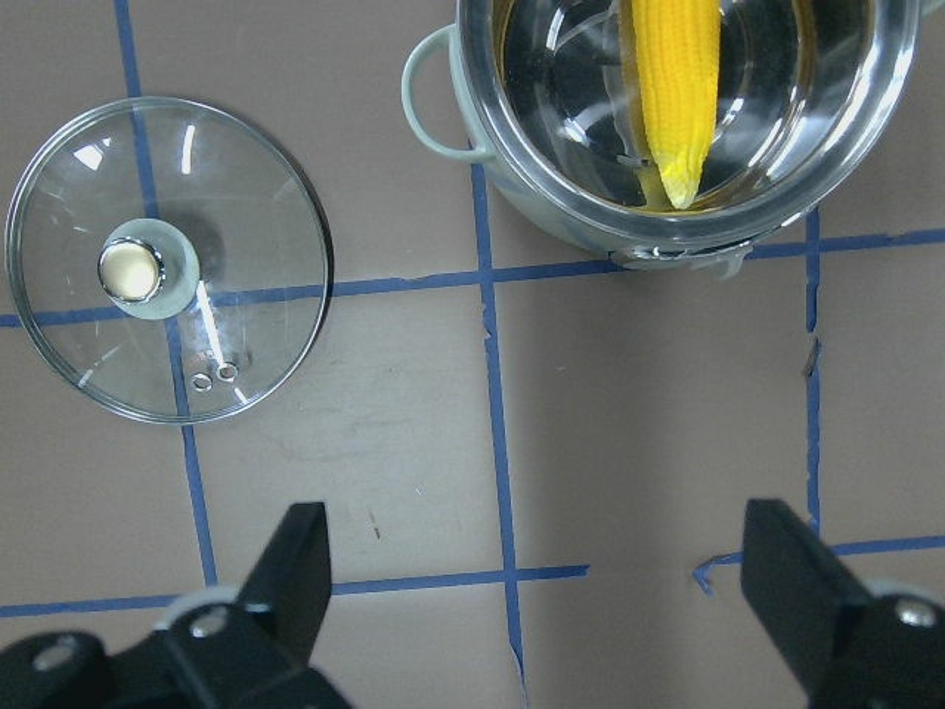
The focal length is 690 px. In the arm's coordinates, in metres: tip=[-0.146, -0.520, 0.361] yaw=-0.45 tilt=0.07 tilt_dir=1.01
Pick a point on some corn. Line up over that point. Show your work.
Corn: at (677, 33)
Going straight down, the gripper lands at: (507, 340)
Gap right in the image ≈ 0.096 m
Gap up in the image ≈ 0.185 m
Image right, in the arm's axes = (cos(yaw), sin(yaw)) = (cos(-0.45), sin(-0.45)) = (0.900, -0.435)
Image up, in the arm's axes = (-sin(yaw), cos(yaw)) = (0.435, 0.900)
Move = gap right · image right + gap up · image up = 0.096 · (0.900, -0.435) + 0.185 · (0.435, 0.900) = (0.167, 0.125) m
Target = tip + move = (-0.146, -0.520) + (0.167, 0.125) = (0.021, -0.395) m
Length of the move = √(0.167² + 0.125²) = 0.209 m
Already lined up (within 0.02 m)? 0.209 ≥ 0.02, so no
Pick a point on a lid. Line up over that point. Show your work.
Lid: at (169, 265)
Going straight down, the gripper lands at: (507, 340)
Gap right in the image ≈ -0.228 m
Gap up in the image ≈ 0.060 m
Image right, in the arm's axes = (cos(yaw), sin(yaw)) = (cos(-0.45), sin(-0.45)) = (0.900, -0.435)
Image up, in the arm's axes = (-sin(yaw), cos(yaw)) = (0.435, 0.900)
Move = gap right · image right + gap up · image up = -0.228 · (0.900, -0.435) + 0.060 · (0.435, 0.900) = (-0.179, 0.153) m
Target = tip + move = (-0.146, -0.520) + (-0.179, 0.153) = (-0.325, -0.367) m
Length of the move = √((-0.179)² + 0.153²) = 0.235 m
Already lined up (within 0.02 m)? 0.235 ≥ 0.02, so no
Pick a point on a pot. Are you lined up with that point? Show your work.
Pot: at (812, 73)
Going straight down, the gripper lands at: (507, 340)
Gap right in the image ≈ 0.177 m
Gap up in the image ≈ 0.164 m
Image right, in the arm's axes = (cos(yaw), sin(yaw)) = (cos(-0.45), sin(-0.45)) = (0.900, -0.435)
Image up, in the arm's axes = (-sin(yaw), cos(yaw)) = (0.435, 0.900)
Move = gap right · image right + gap up · image up = 0.177 · (0.900, -0.435) + 0.164 · (0.435, 0.900) = (0.231, 0.071) m
Target = tip + move = (-0.146, -0.520) + (0.231, 0.071) = (0.085, -0.449) m
Length of the move = √(0.231² + 0.071²) = 0.242 m
Lined up (within 0.02 m)? 0.242 ≥ 0.02, so no
